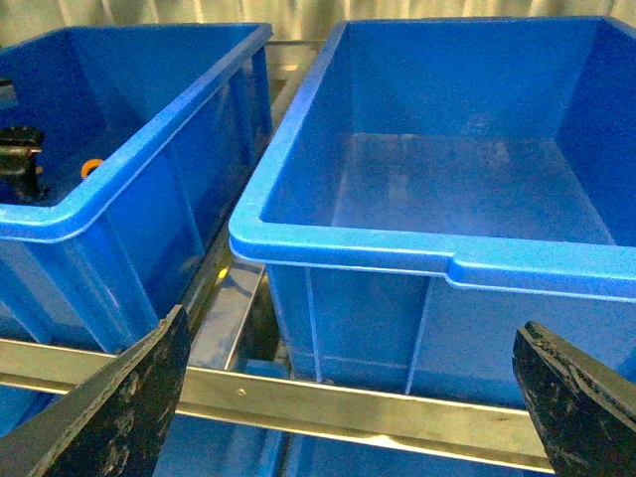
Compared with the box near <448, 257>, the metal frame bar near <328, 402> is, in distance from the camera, farther.
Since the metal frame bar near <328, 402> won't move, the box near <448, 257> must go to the left in the image to meet it.
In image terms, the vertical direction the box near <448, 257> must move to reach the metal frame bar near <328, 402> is down.
